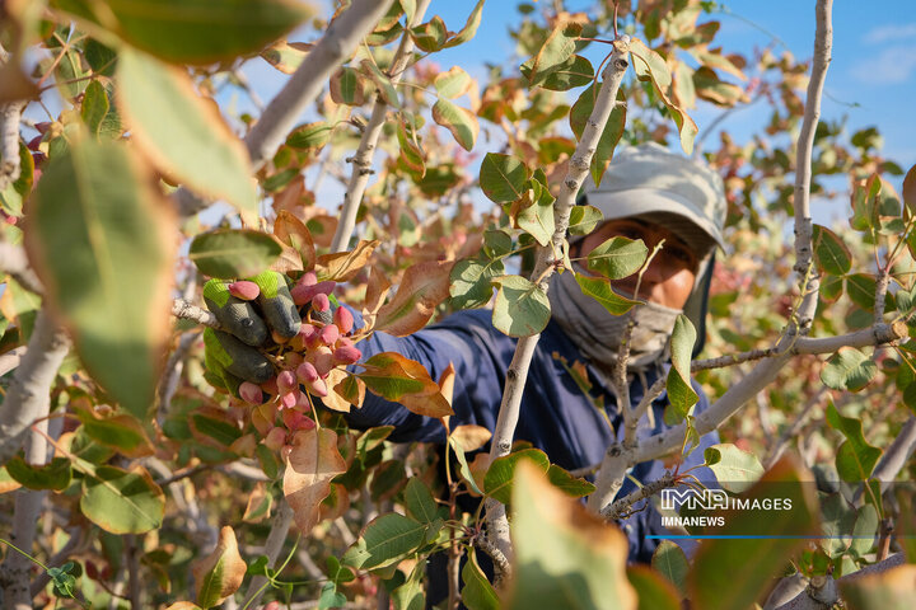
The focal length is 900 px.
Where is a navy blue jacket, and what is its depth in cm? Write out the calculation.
Pixel: (541, 404)
Edges: (365, 341), (711, 481)
Apparent span = √((711 − 365)² + (481 − 341)²) = 373 px
Real span ≈ 55.6 cm
Distance from the camera = focal length × real span / apparent span = 900 × 55.6 / 373 = 134.2 cm
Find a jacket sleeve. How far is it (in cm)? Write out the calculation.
Pixel: (437, 356)
Edges: (350, 425), (512, 339)
Apparent span = √((512 − 350)² + (425 − 339)²) = 183 px
Real span ≈ 25.8 cm
Distance from the camera = focal length × real span / apparent span = 900 × 25.8 / 183 = 126.9 cm
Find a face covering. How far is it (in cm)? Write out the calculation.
Pixel: (610, 327)
Edges: (550, 303), (666, 347)
Apparent span = √((666 − 550)² + (347 − 303)²) = 124 px
Real span ≈ 19.3 cm
Distance from the camera = focal length × real span / apparent span = 900 × 19.3 / 124 = 140.1 cm
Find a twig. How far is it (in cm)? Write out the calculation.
Pixel: (542, 272)
Edges: (489, 535), (618, 40)
Apparent span = √((618 − 489)² + (535 − 40)²) = 512 px
Real span ≈ 45.4 cm
Distance from the camera = focal length × real span / apparent span = 900 × 45.4 / 512 = 79.8 cm
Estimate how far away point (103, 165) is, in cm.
44.9
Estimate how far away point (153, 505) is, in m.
0.749
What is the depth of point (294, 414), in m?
0.795
